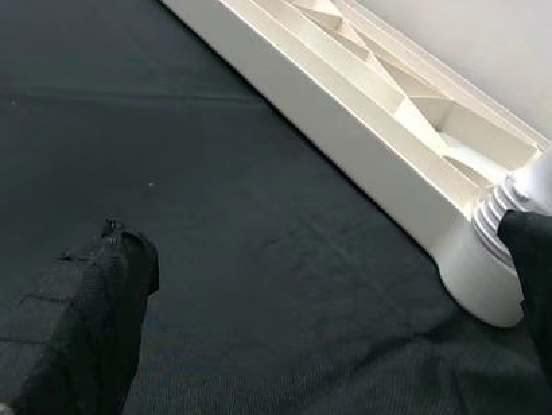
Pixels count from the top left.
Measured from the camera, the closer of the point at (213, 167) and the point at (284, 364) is the point at (284, 364).
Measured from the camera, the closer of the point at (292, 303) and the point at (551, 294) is the point at (551, 294).
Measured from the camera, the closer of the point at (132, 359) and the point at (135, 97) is the point at (132, 359).
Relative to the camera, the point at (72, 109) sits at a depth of 28.9 centimetres.
